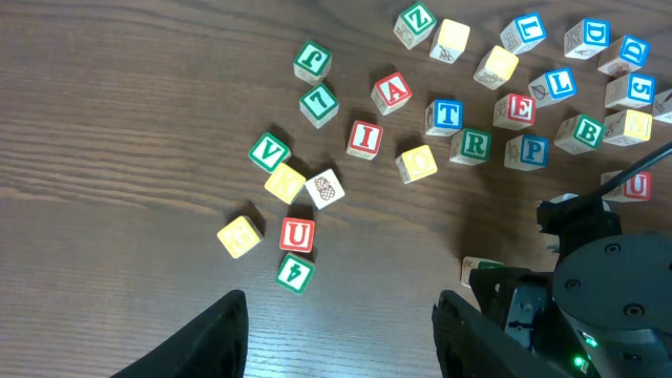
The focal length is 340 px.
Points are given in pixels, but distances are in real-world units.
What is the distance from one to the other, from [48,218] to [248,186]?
7.94 inches

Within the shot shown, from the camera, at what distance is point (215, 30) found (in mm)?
373

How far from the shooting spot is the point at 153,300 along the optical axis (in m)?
0.342

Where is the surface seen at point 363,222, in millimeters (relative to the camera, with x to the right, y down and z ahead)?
(27, 35, 365)

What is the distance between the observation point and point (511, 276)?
25.3 centimetres

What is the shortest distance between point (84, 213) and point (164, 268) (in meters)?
0.099

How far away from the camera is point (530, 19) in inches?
14.53

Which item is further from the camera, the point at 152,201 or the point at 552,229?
the point at 152,201

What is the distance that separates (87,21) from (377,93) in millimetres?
322

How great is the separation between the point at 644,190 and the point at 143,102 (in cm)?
54.2

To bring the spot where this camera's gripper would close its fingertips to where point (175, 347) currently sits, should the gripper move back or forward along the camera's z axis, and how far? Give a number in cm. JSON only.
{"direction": "back", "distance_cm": 3.2}

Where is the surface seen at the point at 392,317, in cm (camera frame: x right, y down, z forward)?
(5.6, 13.5, 35.8)

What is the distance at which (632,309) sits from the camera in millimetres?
139

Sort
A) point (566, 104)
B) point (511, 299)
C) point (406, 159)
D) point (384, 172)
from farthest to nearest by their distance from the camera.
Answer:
point (566, 104)
point (384, 172)
point (406, 159)
point (511, 299)

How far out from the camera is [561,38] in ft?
1.328

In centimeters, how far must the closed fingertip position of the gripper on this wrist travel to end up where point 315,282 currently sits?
26.9

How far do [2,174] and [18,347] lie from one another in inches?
6.72

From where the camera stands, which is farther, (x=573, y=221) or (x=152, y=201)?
(x=152, y=201)

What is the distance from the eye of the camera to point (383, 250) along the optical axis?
1.195 feet

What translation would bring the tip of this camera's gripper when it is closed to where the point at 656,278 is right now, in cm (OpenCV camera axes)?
(13.5, 0.4, 4.7)

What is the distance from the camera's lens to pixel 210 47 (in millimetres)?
371

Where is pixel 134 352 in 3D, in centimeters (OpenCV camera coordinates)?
(-20.2, 16.2, 33.5)

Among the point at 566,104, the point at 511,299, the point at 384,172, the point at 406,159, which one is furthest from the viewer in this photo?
the point at 566,104

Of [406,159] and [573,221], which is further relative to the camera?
[406,159]

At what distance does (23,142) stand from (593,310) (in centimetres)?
48.9

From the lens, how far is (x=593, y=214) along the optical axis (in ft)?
0.779

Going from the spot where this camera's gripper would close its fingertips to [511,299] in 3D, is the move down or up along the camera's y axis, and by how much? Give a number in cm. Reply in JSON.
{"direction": "down", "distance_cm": 4.3}
